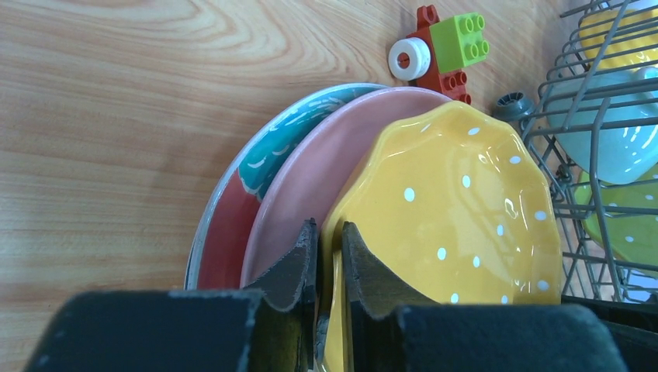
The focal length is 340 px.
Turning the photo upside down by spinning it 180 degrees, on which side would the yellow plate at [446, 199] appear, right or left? left
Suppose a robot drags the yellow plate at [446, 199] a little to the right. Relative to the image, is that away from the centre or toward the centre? away from the centre
